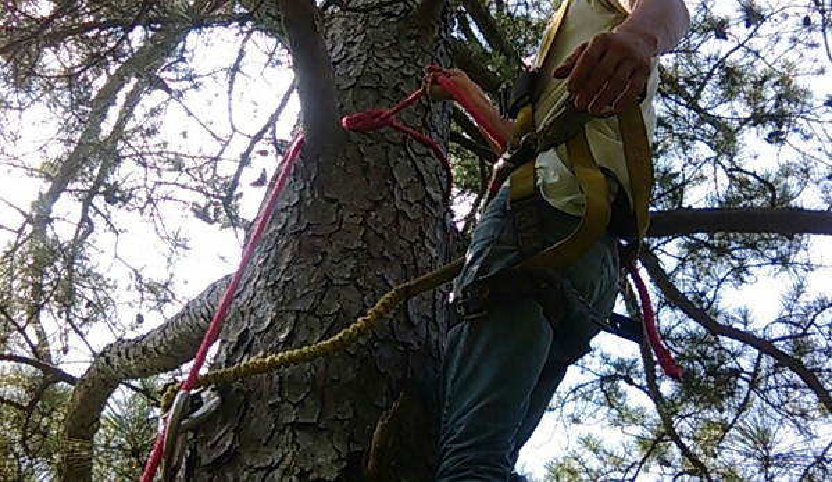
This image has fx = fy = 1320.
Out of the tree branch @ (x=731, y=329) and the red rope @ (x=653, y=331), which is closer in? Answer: The nearer one is the red rope.
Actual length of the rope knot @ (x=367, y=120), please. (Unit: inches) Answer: close to 4 inches
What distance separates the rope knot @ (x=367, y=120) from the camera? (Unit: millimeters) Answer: The camera is 2564 millimeters from the rope knot @ (x=367, y=120).
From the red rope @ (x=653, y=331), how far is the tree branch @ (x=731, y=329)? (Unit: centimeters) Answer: Roughly 126 centimeters in a straight line.
